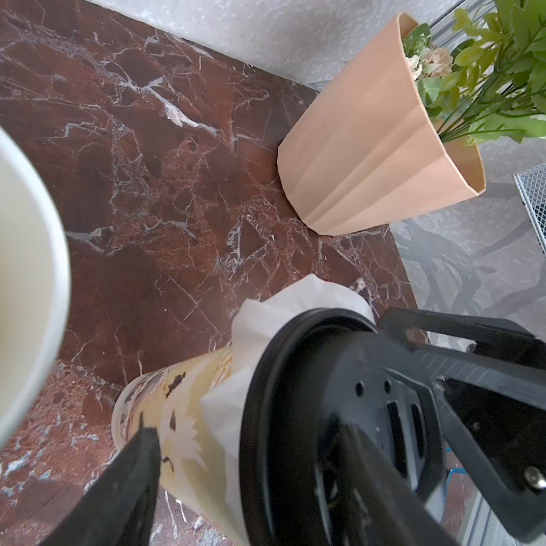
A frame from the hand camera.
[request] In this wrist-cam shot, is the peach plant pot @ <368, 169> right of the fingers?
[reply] Yes
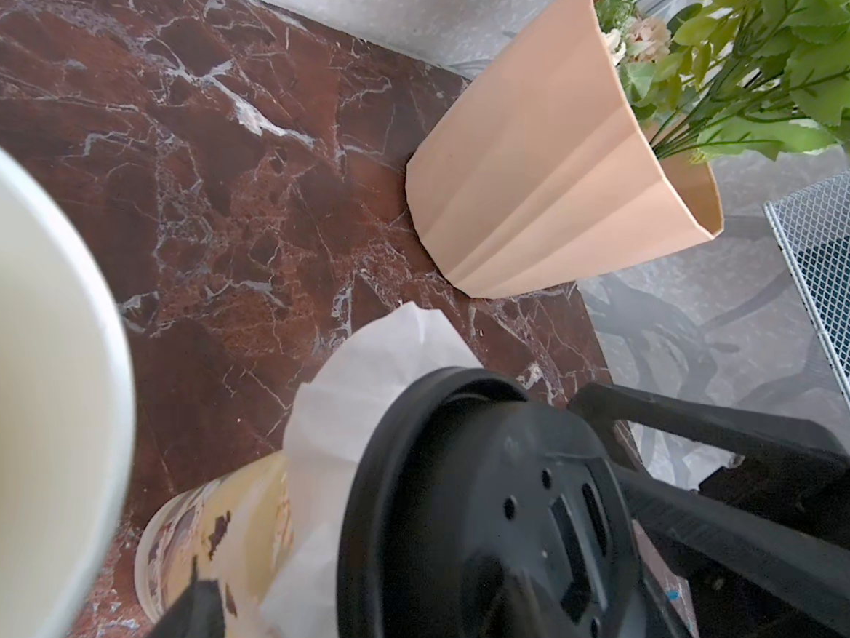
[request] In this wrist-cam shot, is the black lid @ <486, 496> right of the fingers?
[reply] Yes
